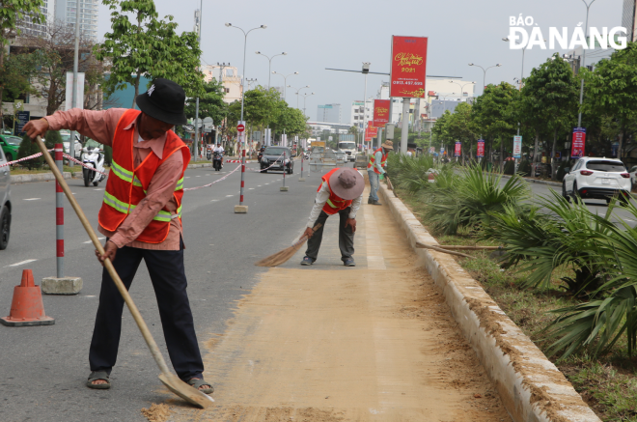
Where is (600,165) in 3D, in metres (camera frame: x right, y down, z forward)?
(9.91, -1.59, 25.02)

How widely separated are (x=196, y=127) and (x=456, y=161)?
30205mm

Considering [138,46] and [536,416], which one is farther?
[138,46]

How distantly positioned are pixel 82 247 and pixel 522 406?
296 inches

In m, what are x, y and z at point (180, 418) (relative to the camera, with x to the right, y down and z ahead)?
(-0.72, 1.09, 3.73)

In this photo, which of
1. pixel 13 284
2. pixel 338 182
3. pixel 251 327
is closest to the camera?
pixel 251 327

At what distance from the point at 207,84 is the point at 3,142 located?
124 feet

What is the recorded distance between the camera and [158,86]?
3.87m

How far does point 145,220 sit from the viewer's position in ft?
12.6

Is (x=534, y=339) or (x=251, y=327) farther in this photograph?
(x=251, y=327)

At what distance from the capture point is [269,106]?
78438mm

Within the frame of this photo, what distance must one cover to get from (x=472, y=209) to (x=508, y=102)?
2144 inches

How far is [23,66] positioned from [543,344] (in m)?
44.4

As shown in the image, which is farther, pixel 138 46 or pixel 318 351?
pixel 138 46

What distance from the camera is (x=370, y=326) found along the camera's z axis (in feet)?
19.7

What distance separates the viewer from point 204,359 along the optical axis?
4863 millimetres

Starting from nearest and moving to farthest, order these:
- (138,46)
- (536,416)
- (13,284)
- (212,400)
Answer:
1. (536,416)
2. (212,400)
3. (13,284)
4. (138,46)

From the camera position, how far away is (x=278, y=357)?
16.5 ft

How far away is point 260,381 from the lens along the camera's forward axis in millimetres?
4449

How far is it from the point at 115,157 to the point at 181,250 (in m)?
0.65

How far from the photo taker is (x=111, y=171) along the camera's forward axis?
4.10 meters

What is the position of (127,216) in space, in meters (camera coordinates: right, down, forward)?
(-1.04, 0.03, 3.90)

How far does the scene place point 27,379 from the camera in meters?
4.20
